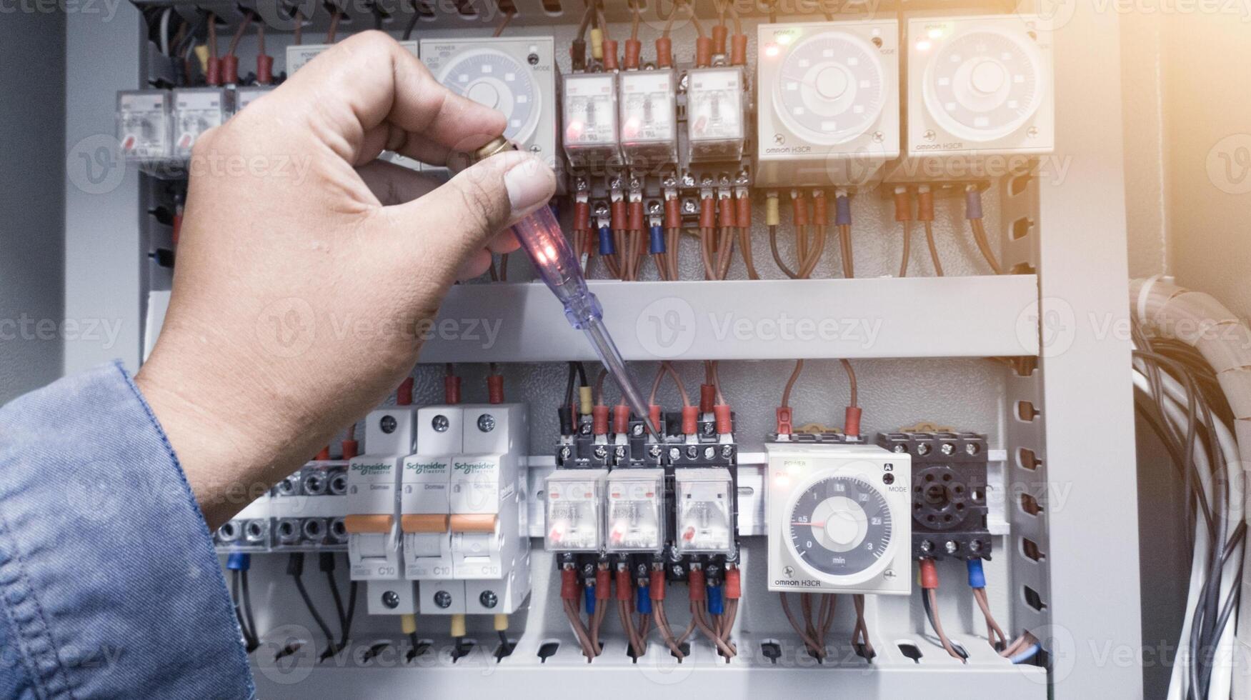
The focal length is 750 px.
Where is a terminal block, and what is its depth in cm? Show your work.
Pixel: (946, 493)
Opposite edges: (931, 433), (962, 558)
Size in the image = sqrt((962 - 931)^2 + (558 - 433)^2) = 129 px
Actual size ≈ 4.6 cm
Depth = focal length * actual size / size in the image = 750 * 4.6 / 129 = 26.7 cm
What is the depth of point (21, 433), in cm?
14.2
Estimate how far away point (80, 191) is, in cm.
29.0
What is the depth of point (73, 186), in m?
0.291
